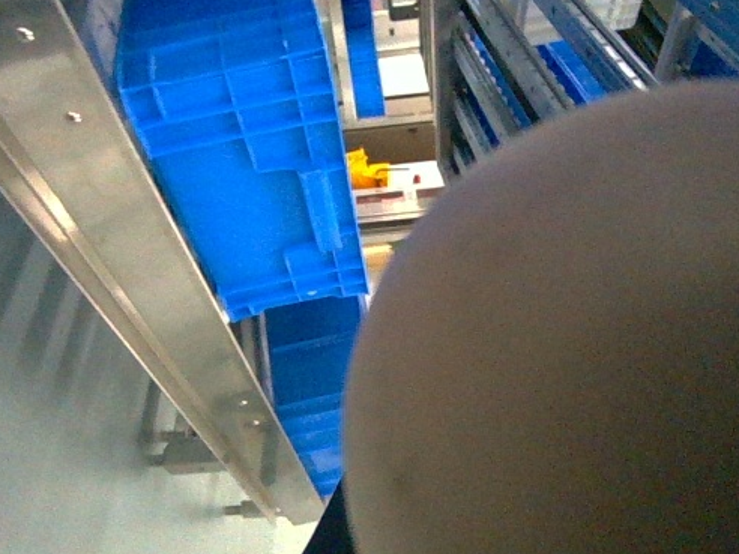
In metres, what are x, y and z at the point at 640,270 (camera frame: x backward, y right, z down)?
(-0.063, 0.028, -0.001)

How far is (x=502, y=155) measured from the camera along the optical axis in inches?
3.25

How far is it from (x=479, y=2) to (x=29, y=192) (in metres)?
0.98

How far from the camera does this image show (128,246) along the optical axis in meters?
0.49

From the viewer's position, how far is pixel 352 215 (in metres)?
0.58

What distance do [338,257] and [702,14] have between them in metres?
0.40

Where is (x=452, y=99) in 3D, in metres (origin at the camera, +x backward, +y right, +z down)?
(-1.478, 0.203, -0.432)

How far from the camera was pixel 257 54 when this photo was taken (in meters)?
0.46

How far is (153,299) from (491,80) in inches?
34.36

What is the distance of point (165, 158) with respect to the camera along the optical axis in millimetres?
507

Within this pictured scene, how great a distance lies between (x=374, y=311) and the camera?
0.273 feet

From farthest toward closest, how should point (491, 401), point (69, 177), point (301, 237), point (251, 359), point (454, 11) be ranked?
point (454, 11) → point (251, 359) → point (301, 237) → point (69, 177) → point (491, 401)

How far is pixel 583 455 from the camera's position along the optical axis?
0.06 meters

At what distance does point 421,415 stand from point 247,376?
1.998 ft

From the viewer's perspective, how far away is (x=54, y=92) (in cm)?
38.2

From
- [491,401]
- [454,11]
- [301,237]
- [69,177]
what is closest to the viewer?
[491,401]

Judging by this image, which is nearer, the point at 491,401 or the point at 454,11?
the point at 491,401

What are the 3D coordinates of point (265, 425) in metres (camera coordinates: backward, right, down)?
(-0.762, -0.131, 0.189)

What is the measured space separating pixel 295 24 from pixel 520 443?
46.1 centimetres

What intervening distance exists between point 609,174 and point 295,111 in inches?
17.64

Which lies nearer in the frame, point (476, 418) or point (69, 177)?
point (476, 418)

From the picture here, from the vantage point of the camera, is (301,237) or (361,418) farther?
(301,237)

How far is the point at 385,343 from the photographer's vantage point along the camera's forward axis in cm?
7.9
